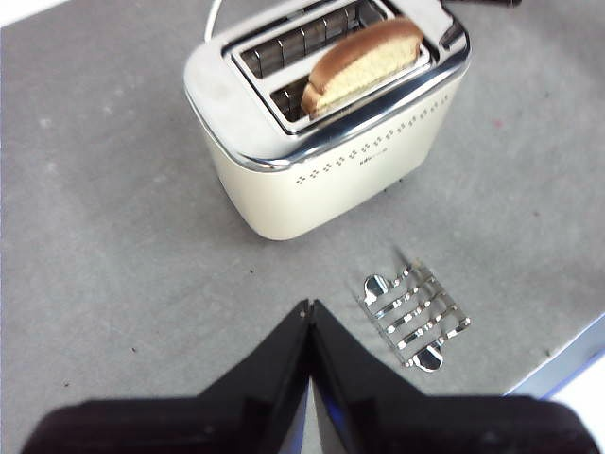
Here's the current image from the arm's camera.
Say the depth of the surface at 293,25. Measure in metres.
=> 0.405 metres
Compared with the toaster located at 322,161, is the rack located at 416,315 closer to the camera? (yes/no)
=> No
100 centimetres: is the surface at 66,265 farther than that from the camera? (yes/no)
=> No
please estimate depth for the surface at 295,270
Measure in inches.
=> 19.5 inches
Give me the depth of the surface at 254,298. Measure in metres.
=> 0.482 metres
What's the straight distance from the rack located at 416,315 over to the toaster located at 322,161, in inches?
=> 8.5 inches
